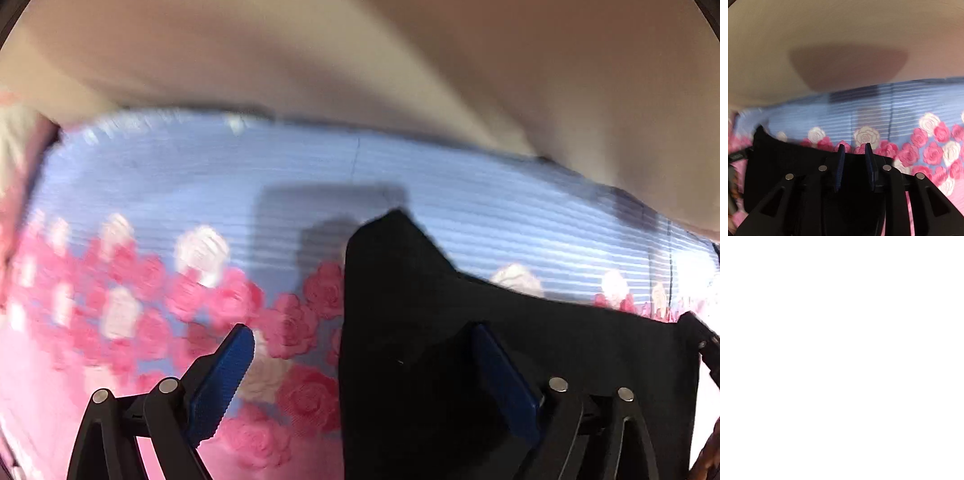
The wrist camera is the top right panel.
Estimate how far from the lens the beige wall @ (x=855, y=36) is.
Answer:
~68 mm
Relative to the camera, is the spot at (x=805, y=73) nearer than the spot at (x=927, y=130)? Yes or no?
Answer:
Yes
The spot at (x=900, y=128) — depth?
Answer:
~176 mm
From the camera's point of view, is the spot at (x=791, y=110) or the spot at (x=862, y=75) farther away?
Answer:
The spot at (x=791, y=110)
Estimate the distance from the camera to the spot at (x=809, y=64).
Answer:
~103 mm
